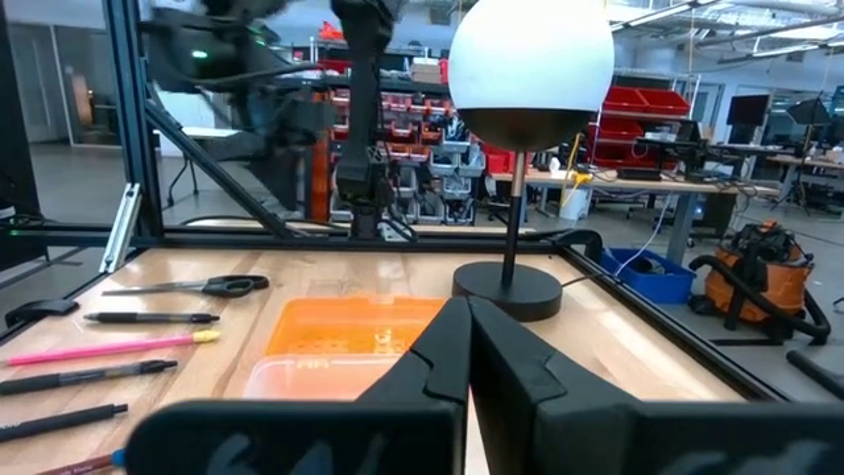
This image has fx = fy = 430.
I need to move sideways to line up with the black pen at [48, 381], and the move is 32.3 centimetres left.
Along the camera's viewing axis, the pink pencil at [201, 337] is 43.4 centimetres out.
In the gripper's camera frame, the direction toward the black pen at [48, 381] is down.
Seen from the wrist camera, the pink pencil at [201, 337] is offset from the fingertips by 23.9 centimetres left.
The fingertips would draw level with the black pen at [48, 381] after a forward move of 19.2 centimetres.
